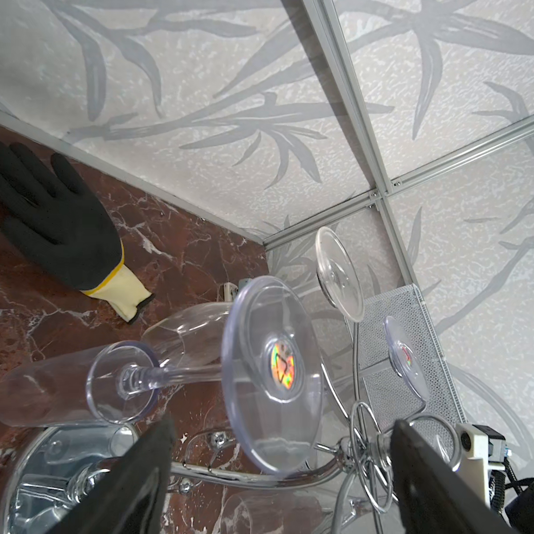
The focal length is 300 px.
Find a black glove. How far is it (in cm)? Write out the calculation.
Location: (60, 228)
Edges: (27, 257), (99, 201)
Span in the image = sqrt((99 - 27)**2 + (257 - 201)**2) = 91 px
Physical span ~ 11.6 cm
Depth = focal length * physical span / span in the image = 300 * 11.6 / 91 = 38.2 cm
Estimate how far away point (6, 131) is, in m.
0.368
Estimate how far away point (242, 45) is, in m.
0.398
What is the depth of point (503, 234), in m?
0.714
